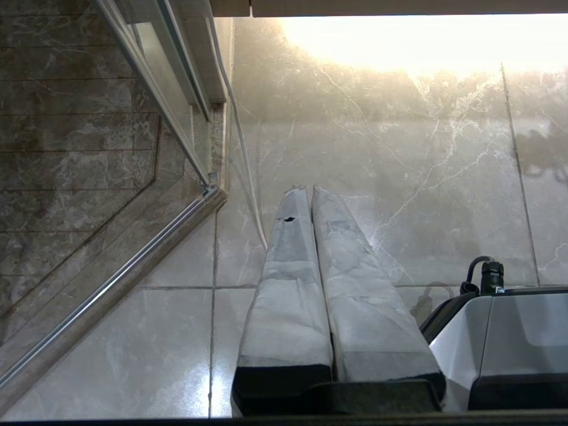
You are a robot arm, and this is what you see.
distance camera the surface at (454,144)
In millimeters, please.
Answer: 771 millimeters
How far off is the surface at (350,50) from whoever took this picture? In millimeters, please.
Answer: 825 millimeters
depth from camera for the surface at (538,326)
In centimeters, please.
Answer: 44.6 centimeters
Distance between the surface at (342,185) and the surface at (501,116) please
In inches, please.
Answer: 14.2 inches
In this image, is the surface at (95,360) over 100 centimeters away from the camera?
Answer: no
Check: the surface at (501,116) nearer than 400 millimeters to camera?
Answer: no
